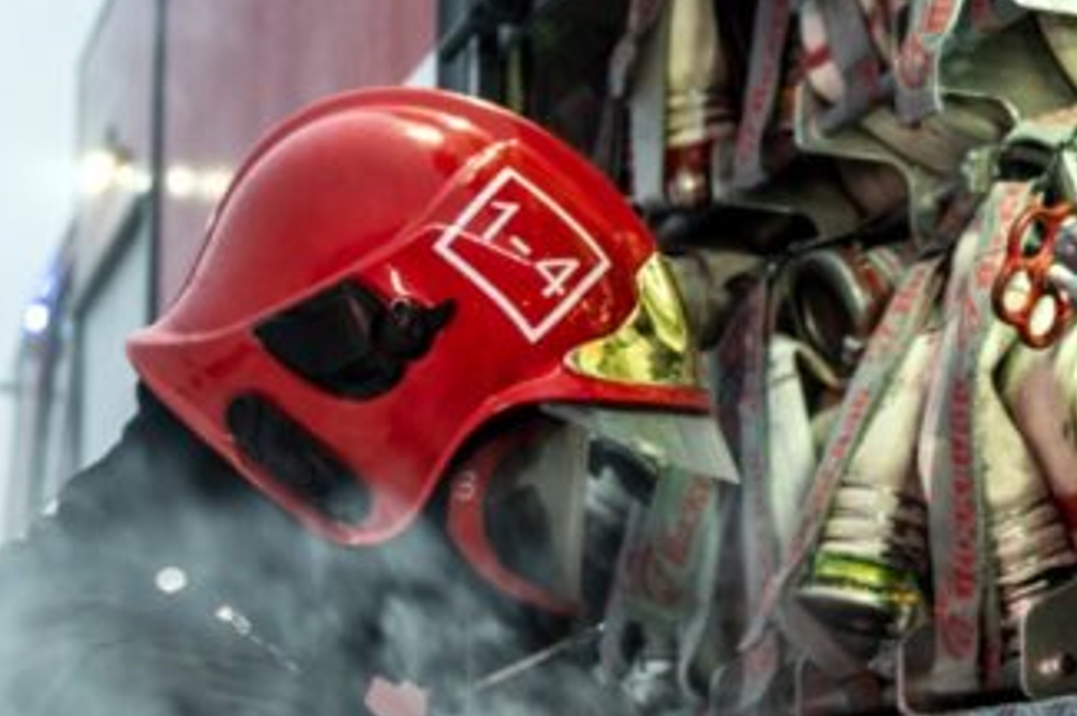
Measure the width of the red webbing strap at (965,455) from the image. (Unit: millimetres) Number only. 35
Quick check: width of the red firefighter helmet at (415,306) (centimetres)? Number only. 26.6
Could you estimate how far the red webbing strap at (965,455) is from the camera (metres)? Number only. 1.639
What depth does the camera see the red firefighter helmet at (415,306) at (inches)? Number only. 62.1
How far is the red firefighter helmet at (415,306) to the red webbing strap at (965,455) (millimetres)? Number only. 336
